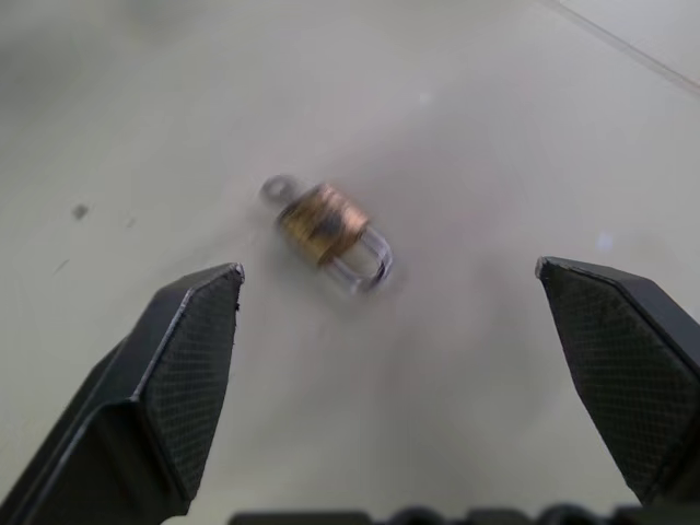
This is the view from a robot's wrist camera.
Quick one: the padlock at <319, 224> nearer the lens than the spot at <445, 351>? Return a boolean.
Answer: False
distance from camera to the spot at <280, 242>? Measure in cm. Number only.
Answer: 14.8
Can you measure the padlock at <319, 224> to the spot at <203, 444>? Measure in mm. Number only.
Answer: 87
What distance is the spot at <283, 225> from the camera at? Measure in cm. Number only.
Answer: 14.9
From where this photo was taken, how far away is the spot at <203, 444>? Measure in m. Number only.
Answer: 0.074
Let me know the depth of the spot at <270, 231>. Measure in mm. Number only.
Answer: 151
